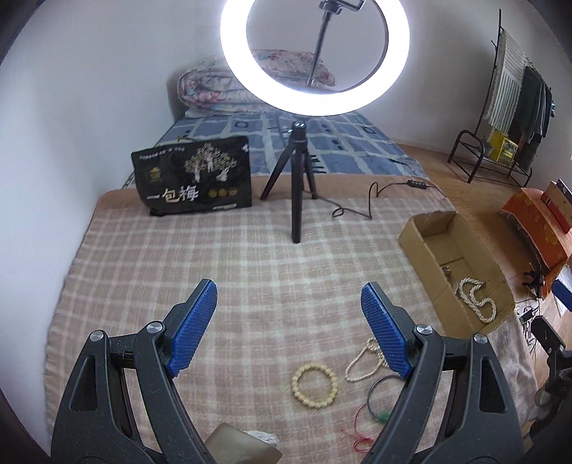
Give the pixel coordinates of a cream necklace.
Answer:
(361, 362)

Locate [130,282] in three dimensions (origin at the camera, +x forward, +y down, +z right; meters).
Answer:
(0.297, 0.097, -0.265)

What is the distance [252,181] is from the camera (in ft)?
1.694

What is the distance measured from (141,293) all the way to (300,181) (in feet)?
1.065

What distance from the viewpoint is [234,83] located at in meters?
0.839

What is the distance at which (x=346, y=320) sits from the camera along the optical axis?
0.289 metres

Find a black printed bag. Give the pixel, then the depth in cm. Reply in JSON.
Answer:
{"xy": [193, 175], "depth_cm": 38.3}

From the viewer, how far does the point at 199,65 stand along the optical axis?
733 millimetres

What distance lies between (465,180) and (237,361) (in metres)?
2.021

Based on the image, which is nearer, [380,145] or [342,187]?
[342,187]

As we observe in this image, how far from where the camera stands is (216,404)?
193 mm

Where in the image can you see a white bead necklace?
[474, 303]

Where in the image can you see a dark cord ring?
(384, 393)

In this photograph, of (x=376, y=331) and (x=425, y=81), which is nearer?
(x=376, y=331)

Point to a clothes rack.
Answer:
(514, 117)

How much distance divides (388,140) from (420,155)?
0.999 m

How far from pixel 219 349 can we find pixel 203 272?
13.0 cm

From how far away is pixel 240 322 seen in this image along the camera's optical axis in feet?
0.915

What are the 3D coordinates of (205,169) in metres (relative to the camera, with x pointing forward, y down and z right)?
(0.381, -0.104, -0.151)

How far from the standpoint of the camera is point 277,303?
1.000ft

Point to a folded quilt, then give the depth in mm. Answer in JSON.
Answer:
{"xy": [215, 86], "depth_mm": 821}

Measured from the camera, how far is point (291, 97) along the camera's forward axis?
0.269 metres

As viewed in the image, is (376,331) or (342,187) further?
(342,187)
